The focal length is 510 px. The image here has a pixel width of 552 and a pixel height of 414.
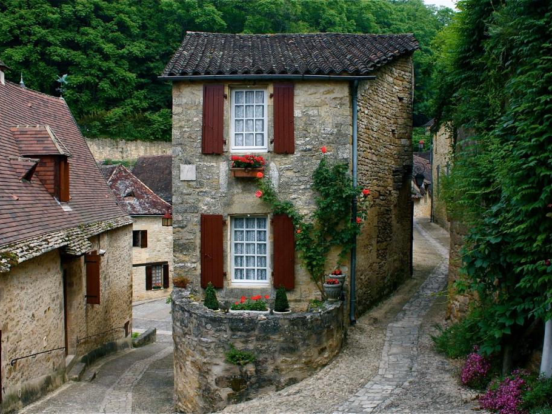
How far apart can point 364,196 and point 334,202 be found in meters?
0.70

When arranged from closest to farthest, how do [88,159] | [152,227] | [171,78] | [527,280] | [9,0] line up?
[527,280], [171,78], [88,159], [152,227], [9,0]

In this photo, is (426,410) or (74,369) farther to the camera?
(74,369)

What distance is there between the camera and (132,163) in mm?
33936

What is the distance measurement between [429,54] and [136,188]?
22556 mm

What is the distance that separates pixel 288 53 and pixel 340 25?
1034 inches

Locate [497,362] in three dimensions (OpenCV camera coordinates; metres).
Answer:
(3.02, 2.11, 6.98)

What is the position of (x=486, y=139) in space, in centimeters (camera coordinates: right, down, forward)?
(306, -99, 745)

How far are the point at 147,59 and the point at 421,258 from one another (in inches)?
1053

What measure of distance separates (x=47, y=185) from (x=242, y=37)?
5990 mm

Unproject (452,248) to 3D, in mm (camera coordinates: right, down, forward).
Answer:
(3222, 762, 9314)

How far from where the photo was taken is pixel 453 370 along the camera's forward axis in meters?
7.65

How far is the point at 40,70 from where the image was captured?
107 ft

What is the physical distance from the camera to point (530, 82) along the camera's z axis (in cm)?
650

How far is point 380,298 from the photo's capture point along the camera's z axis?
12.0 m

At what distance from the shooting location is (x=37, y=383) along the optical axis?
33.6ft

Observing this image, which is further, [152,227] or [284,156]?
[152,227]

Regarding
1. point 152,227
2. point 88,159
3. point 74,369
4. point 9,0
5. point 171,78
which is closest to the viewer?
point 171,78

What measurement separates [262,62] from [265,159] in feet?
6.73

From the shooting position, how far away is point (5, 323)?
8897 mm

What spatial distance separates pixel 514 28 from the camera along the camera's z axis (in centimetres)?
714

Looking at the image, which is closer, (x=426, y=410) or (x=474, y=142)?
(x=426, y=410)

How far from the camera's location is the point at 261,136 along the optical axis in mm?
10458
